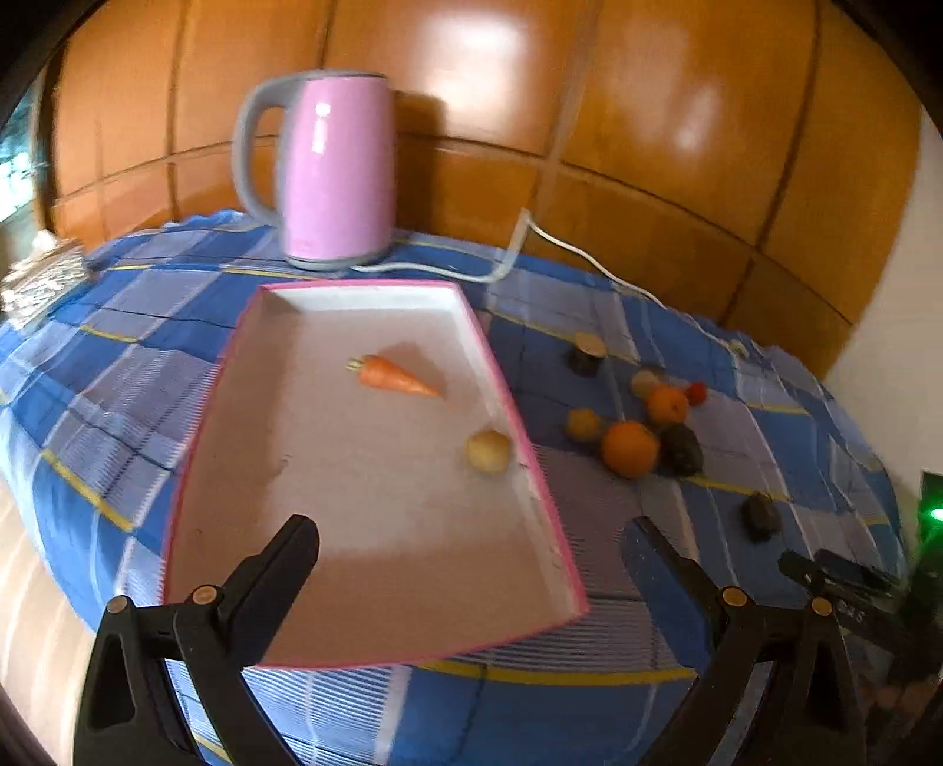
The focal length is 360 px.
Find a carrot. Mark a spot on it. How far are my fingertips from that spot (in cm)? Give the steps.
Where the fingertips would meet: at (467, 504), depth ≈ 13.1 cm
Carrot: at (396, 376), depth ≈ 24.3 cm
Ahead = object depth − fingertip depth = 24.3 − 13.1 = 11.2 cm
Right of the fingertips ≈ -4.9 cm
Down from the fingertips ≈ -5.8 cm
Straight-line distance = √(ahead² + right² + down²) = √(11.2² + (-4.9)² + (-5.8)²) = 13.5 cm
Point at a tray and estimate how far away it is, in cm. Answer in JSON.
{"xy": [377, 513], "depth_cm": 18.3}
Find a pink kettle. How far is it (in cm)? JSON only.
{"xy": [333, 172], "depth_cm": 30.3}
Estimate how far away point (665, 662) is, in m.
0.141
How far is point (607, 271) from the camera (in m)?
0.476
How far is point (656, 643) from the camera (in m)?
0.150
